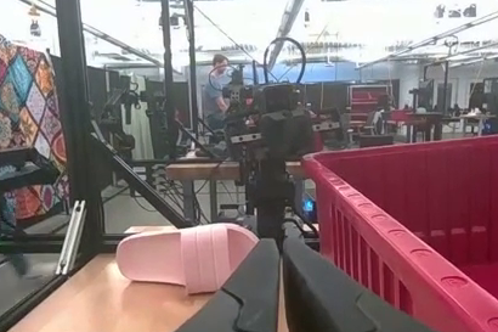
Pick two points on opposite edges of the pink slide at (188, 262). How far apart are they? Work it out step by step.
Actual size ≈ 10.1 cm
Edges: (184, 229), (193, 294)
Size in the image = √((193 - 184)² + (294 - 229)²) = 66 px
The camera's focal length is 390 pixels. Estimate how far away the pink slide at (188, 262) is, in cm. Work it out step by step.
Depth = focal length · actual size / size in the image = 390 · 10.1 / 66 = 59.7 cm
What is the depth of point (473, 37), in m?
5.52
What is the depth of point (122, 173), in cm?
77.8
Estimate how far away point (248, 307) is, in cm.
6.6
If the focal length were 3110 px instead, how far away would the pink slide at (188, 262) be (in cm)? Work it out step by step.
Depth = focal length · actual size / size in the image = 3110 · 10.1 / 66 = 475.9 cm
